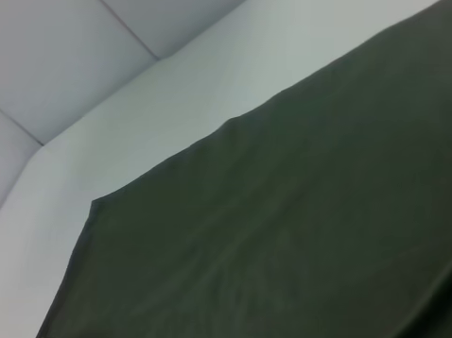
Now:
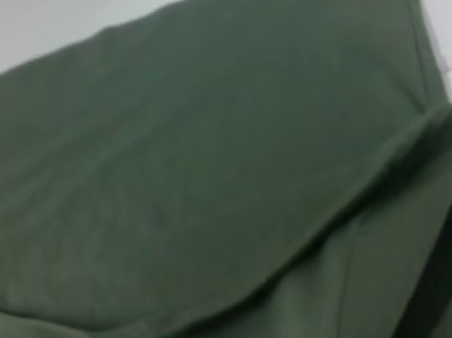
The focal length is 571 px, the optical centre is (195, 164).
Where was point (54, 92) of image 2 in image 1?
[193, 187]
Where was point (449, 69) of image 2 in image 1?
out of view
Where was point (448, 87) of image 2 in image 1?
out of view
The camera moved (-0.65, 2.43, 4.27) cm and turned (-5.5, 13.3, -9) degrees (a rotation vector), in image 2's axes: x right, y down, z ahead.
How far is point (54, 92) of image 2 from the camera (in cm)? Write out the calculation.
Match in image 1: (193, 187)
Lens distortion: small
Without the rotation = (193, 187) rotated by (5.5, -13.3, 9) degrees = (59, 121)
Parallax in y = 121 - 92 = 29 px
Pixels from centre = 121 - 164 = -43 px
Depth = (focal length × move down - pixels from centre × move ahead) / parallax = (571 × 2.43 - (-43) × 4.27) / 29 = (1387.53 - (-183.61)) / 29 = 1571.14 / 29 = 54.2 cm
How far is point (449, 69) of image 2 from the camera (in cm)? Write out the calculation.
Match in image 1: out of view, so can't triangulate
Depth by eye ≈ 32.9 cm
